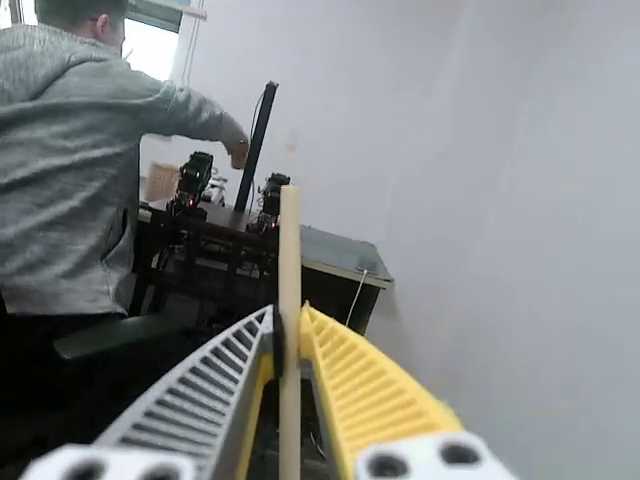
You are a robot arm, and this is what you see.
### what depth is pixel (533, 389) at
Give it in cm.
100.1 centimeters

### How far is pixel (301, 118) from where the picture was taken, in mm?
1998 millimeters

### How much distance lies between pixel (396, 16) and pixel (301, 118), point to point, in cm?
57.3 centimeters

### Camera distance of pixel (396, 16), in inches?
75.1 inches

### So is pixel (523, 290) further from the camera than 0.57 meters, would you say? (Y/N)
Y

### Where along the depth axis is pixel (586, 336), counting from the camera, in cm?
90.5 centimeters

